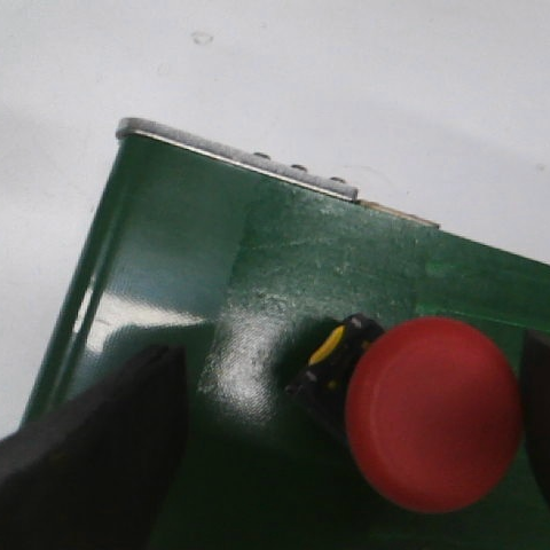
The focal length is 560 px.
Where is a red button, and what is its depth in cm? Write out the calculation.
Location: (434, 417)
Opposite edges: (433, 317), (433, 511)
Span in pixels = 511 - 317 = 194 px
Physical span ~ 3.9 cm
Depth = focal length * physical span / span in pixels = 560 * 3.9 / 194 = 11.3 cm
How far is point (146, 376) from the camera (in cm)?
9.5
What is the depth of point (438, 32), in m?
0.297
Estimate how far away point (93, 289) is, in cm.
17.2
